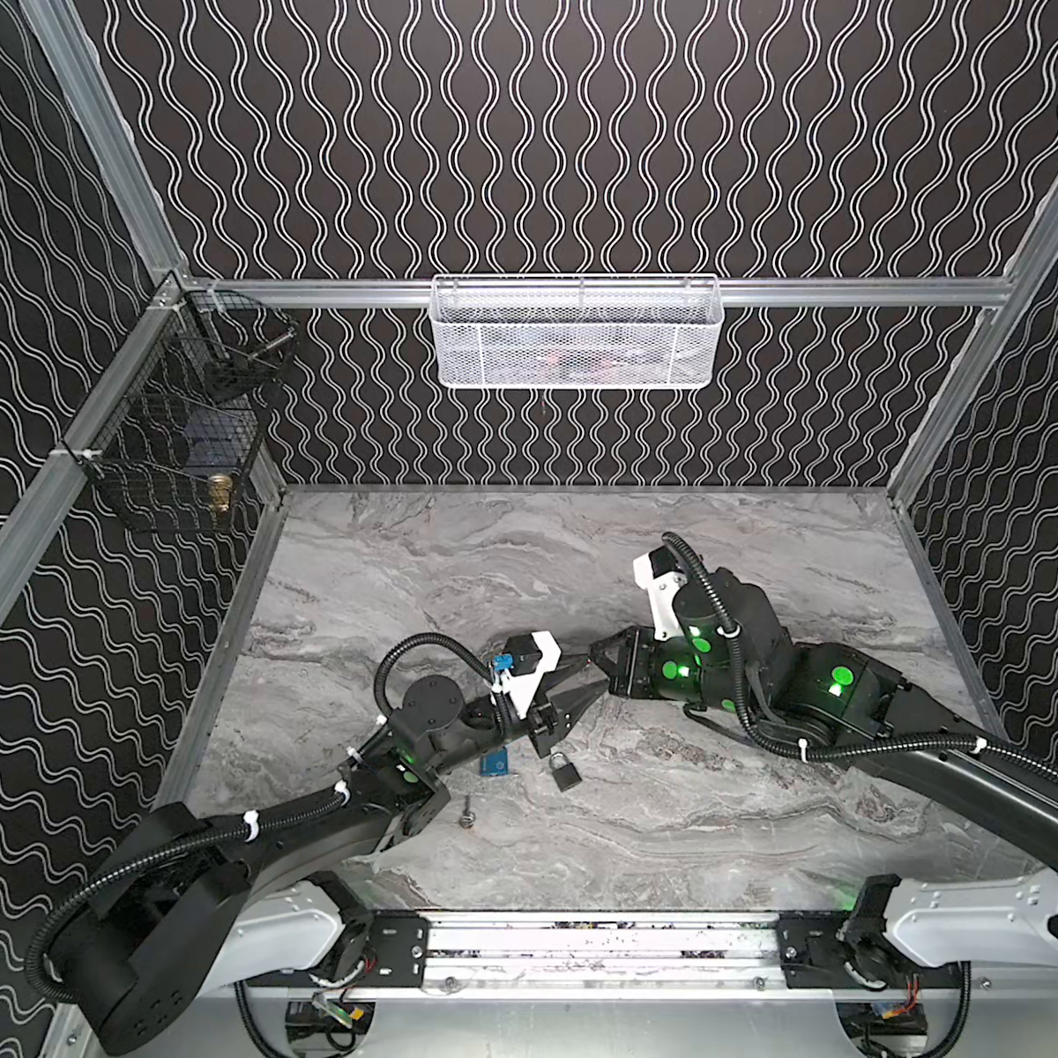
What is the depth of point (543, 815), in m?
0.858
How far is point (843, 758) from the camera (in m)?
0.475
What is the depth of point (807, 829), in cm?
84.6
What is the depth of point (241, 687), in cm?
97.7
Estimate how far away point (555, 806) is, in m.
0.868
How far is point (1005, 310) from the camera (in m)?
0.946
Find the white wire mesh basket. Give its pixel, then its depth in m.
(631, 339), 0.962 m
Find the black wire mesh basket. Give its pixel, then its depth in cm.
(175, 428), 95.6 cm
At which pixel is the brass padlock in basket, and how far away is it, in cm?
(219, 482), 82.4 cm
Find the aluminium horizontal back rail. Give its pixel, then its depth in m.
(190, 290), 0.922 m
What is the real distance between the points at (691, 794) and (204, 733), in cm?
68.9
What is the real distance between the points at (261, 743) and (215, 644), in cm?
24.1
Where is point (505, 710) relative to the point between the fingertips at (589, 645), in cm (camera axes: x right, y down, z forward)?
-8.7, 6.5, -1.0
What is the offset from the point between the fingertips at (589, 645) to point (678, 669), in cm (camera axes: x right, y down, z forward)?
7.2, 0.6, -11.5
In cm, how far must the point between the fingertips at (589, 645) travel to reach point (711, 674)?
18.8
